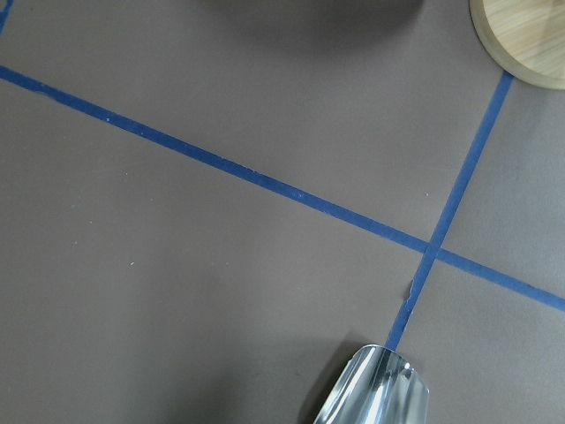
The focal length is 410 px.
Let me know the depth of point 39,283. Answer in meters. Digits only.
0.337

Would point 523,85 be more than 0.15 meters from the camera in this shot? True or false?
True.

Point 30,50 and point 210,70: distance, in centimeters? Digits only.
14.8

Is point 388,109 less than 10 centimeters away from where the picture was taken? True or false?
False.

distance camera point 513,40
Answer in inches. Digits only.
12.6

